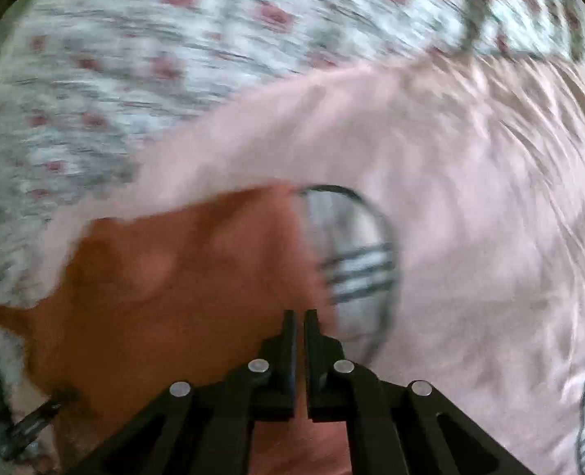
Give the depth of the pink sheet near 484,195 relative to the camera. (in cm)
Around 14.4 cm.
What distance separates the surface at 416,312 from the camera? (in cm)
It's about 13.7 cm away.
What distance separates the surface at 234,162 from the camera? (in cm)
25.5 cm, roughly.
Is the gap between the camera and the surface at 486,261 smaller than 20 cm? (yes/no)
Yes
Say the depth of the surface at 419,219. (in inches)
6.1 in from the camera.
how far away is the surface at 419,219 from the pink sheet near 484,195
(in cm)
Around 6.0 cm, point to point.
